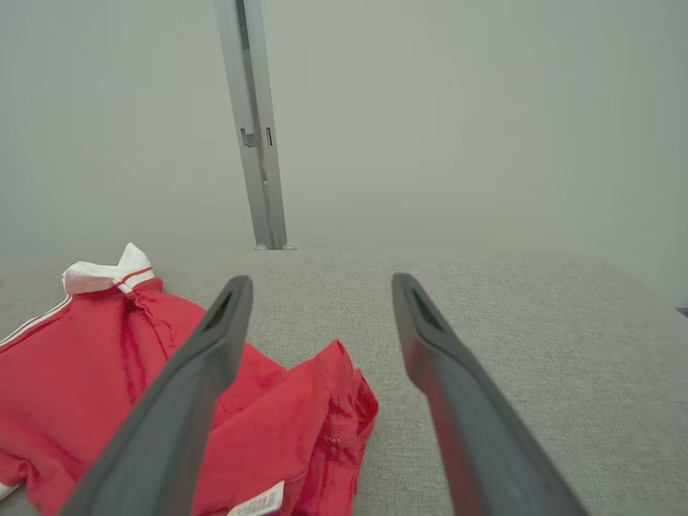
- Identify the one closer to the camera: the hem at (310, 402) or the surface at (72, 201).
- the hem at (310, 402)
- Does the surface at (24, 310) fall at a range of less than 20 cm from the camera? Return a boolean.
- false
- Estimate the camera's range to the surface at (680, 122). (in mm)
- approx. 659 mm
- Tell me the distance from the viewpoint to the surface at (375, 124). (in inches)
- approx. 27.0 in
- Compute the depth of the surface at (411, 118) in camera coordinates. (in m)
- approx. 0.677 m
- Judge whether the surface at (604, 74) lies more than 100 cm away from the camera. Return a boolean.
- false
